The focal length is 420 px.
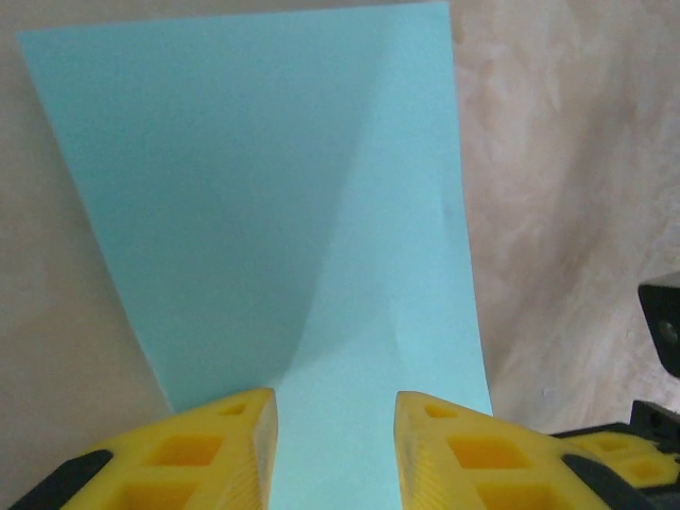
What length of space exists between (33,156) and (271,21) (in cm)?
5.4

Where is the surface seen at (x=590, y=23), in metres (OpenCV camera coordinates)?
(0.108, -0.099, 0.173)

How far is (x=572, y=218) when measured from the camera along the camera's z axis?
0.199m

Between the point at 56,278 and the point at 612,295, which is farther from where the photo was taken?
the point at 612,295

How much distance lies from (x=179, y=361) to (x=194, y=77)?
0.195 ft

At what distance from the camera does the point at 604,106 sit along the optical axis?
0.197 meters

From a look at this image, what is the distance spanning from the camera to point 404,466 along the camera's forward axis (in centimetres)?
8.5

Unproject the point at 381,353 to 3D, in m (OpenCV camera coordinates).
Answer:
(0.015, 0.029, 0.129)

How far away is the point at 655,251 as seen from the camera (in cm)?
29.1

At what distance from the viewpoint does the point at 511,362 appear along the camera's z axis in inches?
7.45

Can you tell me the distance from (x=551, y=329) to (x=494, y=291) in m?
0.066

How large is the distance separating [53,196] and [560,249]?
200 millimetres

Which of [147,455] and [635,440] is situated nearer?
[147,455]

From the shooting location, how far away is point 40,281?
0.073 m

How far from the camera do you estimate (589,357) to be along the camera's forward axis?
25.0cm

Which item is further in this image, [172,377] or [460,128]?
[460,128]

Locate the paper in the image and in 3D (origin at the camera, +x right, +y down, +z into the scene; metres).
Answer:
(267, 191), at (-0.015, -0.015, 0.096)

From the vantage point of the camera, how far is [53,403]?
0.078 meters
